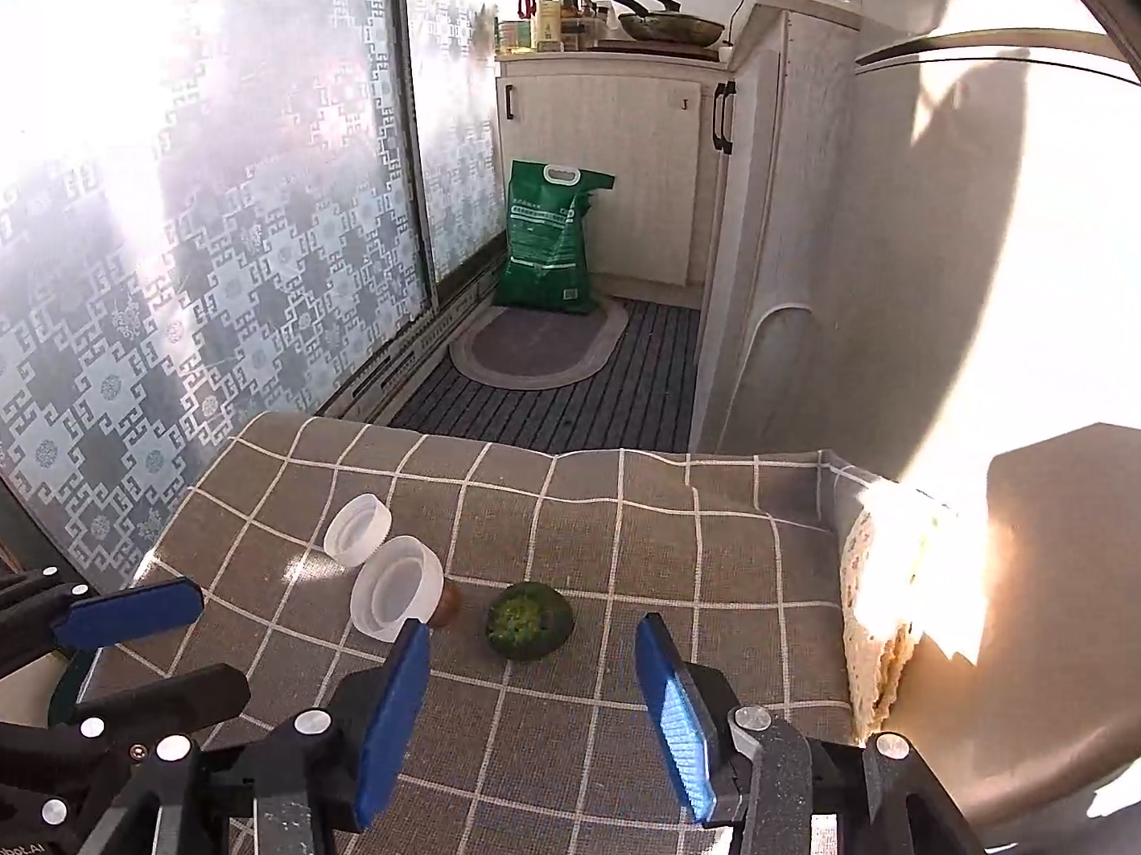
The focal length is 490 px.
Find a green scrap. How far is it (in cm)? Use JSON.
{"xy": [529, 620], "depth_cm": 15.7}
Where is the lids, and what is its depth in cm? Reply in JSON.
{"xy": [358, 528], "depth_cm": 19.7}
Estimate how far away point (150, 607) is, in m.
0.130
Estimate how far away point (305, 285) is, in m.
0.663
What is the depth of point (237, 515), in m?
0.195
